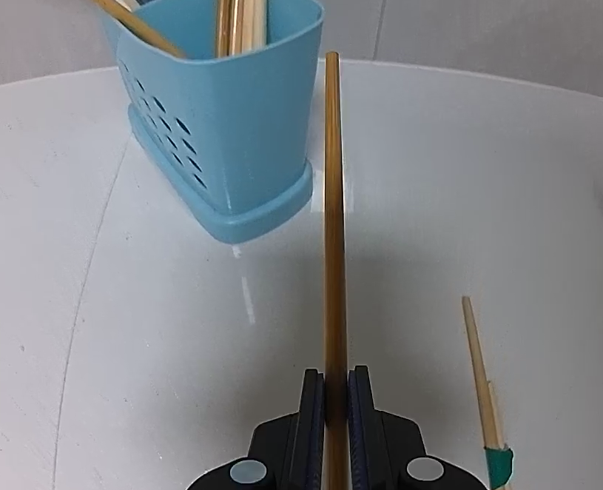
The blue utensil holder seen at (226,118) sits 20.2 cm from the camera.
Depth-wise, of the point at (510,284) and the point at (597,196), the nearer is the point at (510,284).
The 3D distance between the point at (510,284) and the blue utensil holder seen at (226,118) comes to 20.2 cm.
From where the picture was taken, the point at (337,29) is about 36.1 cm away.
The point at (476,26) sits 34.6 cm from the camera.
From where the picture was taken, the point at (447,100) is about 36.7 cm away.
